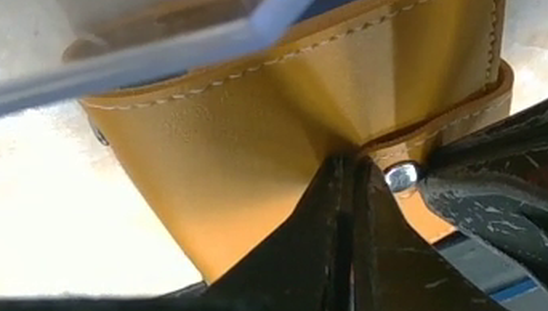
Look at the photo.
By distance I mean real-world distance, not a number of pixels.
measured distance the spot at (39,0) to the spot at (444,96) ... 7.7 centimetres
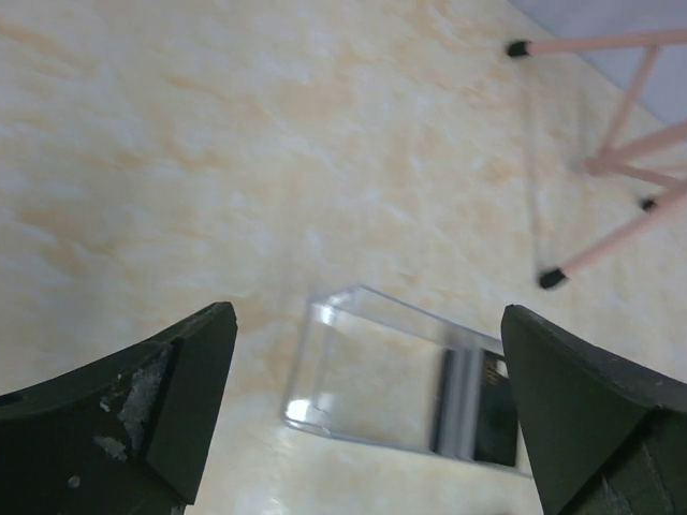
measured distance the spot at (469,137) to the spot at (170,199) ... 30.7 centimetres
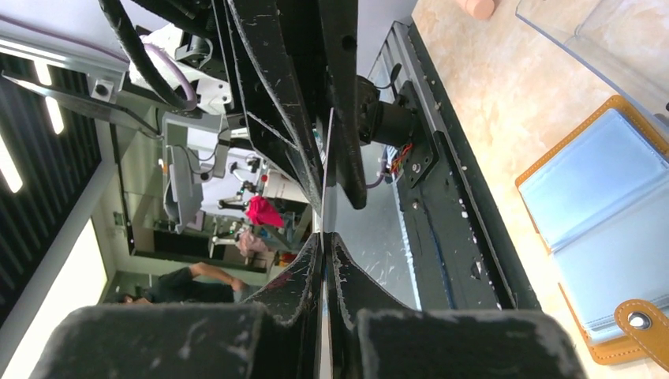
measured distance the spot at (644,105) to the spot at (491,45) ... 20.4 centimetres
